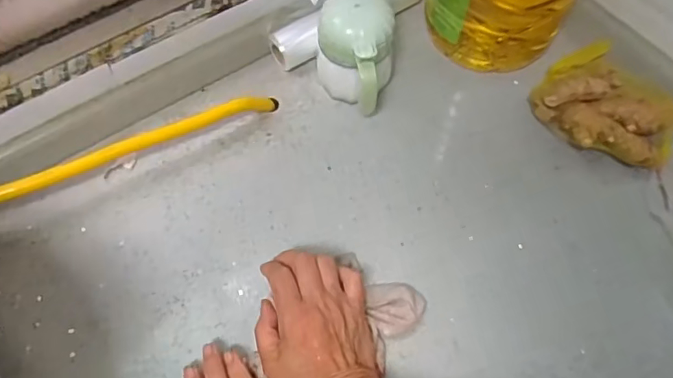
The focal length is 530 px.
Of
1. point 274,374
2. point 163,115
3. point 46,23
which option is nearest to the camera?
point 274,374

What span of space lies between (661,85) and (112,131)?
0.615 m

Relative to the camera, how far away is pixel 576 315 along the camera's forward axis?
50.8 centimetres

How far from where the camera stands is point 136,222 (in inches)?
21.55

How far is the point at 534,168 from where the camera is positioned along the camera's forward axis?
58.9 centimetres

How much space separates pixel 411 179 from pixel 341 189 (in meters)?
0.077

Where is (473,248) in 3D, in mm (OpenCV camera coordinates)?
(139, 61, 542)

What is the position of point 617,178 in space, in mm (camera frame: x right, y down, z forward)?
(300, -12, 572)

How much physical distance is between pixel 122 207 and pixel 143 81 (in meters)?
0.143

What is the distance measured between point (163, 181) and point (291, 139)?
146 millimetres

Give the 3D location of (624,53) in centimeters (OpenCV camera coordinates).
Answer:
(33.6, -15.8, 61.9)

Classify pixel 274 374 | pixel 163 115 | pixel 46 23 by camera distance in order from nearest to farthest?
1. pixel 274 374
2. pixel 46 23
3. pixel 163 115

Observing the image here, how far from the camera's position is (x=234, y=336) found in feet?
1.630

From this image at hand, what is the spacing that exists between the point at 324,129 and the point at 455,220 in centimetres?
17.6

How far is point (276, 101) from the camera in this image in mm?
613

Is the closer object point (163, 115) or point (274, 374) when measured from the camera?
point (274, 374)

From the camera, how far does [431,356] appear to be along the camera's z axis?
49.2cm

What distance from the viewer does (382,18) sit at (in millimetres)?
531

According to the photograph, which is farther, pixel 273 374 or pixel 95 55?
pixel 95 55

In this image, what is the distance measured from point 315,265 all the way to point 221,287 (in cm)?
10.9

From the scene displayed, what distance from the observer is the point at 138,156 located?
0.577 m

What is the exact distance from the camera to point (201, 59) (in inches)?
23.70

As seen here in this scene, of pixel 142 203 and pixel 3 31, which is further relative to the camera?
pixel 142 203
